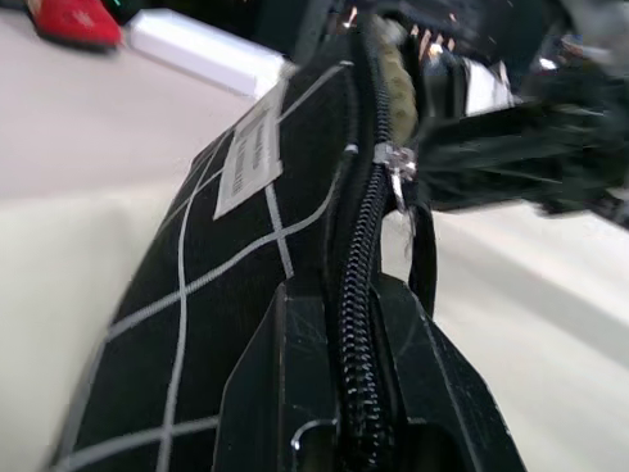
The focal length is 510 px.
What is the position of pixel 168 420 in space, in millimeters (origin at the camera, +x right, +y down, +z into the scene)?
(-30, 38, 102)

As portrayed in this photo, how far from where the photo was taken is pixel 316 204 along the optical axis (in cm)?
11.4

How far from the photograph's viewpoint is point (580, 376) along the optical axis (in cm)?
29.0

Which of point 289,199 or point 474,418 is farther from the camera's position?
point 289,199

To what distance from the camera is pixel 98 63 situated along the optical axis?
19.15 inches

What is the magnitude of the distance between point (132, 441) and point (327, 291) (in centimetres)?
6.0

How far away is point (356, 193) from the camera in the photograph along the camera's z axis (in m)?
0.097

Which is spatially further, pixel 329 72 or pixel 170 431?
pixel 329 72

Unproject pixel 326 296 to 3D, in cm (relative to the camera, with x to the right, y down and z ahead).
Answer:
(0.2, 0.9, 7.6)

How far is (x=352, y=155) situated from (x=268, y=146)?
54 mm

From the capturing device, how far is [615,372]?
0.310m

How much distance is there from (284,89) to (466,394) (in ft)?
0.455

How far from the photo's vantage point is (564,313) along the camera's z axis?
0.357 metres

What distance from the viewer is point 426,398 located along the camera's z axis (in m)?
0.061

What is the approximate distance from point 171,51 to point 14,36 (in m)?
0.160

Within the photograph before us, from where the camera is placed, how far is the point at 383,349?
0.068 m

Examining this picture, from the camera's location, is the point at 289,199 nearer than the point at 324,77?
Yes
